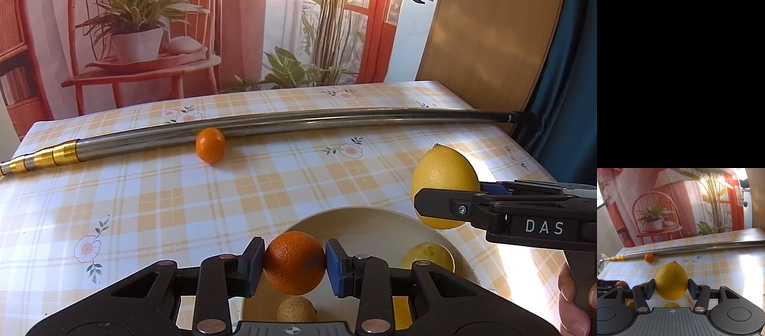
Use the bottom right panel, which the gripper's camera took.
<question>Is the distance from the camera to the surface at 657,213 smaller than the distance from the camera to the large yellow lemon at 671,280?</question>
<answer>Nope.</answer>
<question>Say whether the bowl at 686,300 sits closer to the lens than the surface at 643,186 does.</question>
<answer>Yep.</answer>
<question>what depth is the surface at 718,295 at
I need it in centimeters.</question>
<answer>~8.1 cm.</answer>
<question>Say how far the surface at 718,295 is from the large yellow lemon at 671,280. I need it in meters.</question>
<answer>~0.060 m.</answer>
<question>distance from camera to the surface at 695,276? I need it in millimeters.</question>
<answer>~261 mm.</answer>
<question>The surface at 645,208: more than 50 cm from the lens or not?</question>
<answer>Yep.</answer>
